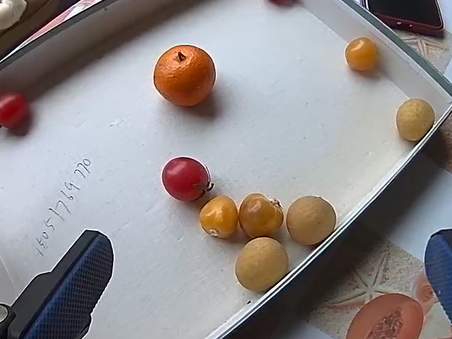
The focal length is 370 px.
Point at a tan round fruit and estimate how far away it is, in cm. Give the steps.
Location: (312, 218)
Opposite edges: (286, 220), (336, 220)
Apparent size = 336 - 286 = 50 px
Physical size ≈ 2.6 cm
Distance from the camera = focal length × physical size / apparent size = 370 × 2.6 / 50 = 19.2 cm
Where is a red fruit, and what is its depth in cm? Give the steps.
Location: (184, 177)
Opposite edges: (168, 161), (202, 195)
Apparent size = √((202 - 168)² + (195 - 161)²) = 48 px
Physical size ≈ 2.5 cm
Distance from the camera = focal length × physical size / apparent size = 370 × 2.5 / 48 = 19.3 cm
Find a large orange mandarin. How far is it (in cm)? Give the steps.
Location: (184, 76)
Opposite edges: (153, 75), (215, 75)
Apparent size = 215 - 153 = 62 px
Physical size ≈ 3.7 cm
Distance from the camera = focal length × physical size / apparent size = 370 × 3.7 / 62 = 22.1 cm
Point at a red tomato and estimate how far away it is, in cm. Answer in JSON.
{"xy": [11, 109], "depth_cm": 20.0}
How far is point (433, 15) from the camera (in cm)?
29.7
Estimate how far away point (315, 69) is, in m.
0.259
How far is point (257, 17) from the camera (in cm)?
27.8
